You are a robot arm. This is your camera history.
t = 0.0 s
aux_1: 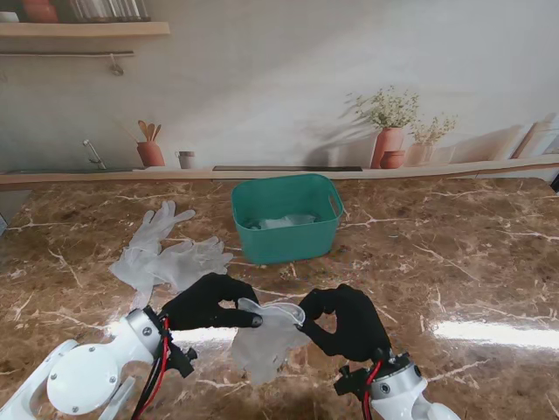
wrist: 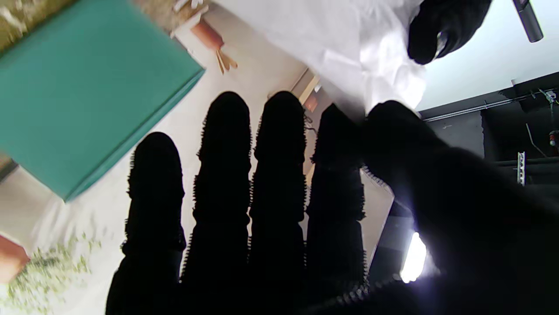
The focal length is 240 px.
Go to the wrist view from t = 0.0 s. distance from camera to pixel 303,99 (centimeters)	91.2
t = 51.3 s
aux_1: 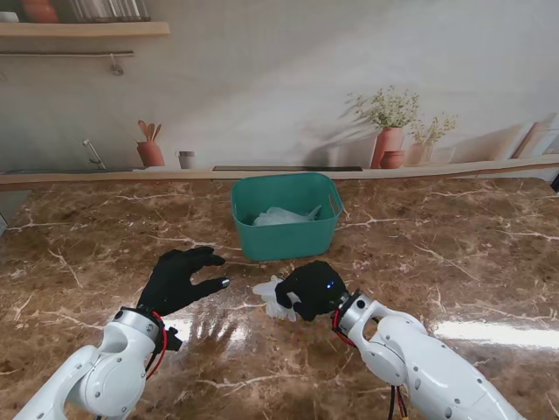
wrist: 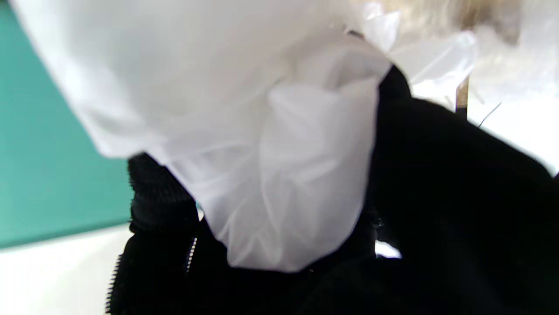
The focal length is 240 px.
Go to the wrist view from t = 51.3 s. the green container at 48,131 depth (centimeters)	14.3
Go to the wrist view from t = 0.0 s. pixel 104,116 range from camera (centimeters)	27.0
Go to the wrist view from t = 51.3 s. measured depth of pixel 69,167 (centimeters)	14.8
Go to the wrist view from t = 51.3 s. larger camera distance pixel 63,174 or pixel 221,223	pixel 63,174
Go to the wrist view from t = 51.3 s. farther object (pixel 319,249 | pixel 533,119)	pixel 533,119
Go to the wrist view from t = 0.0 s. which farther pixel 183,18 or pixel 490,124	pixel 490,124
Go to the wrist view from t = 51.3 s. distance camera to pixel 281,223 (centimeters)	7.6
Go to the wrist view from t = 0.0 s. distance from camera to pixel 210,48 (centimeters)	77.8
